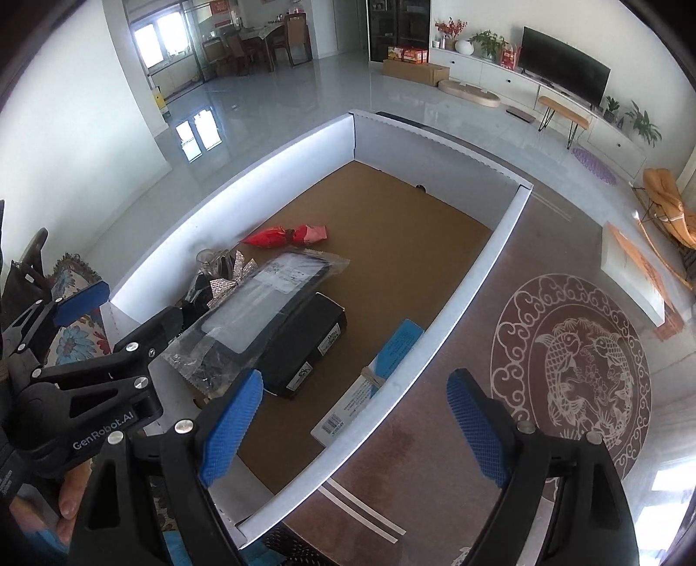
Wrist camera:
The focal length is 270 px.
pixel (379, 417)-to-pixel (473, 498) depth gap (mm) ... 40
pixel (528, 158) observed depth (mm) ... 1358
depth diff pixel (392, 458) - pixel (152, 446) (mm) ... 178
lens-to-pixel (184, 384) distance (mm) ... 287
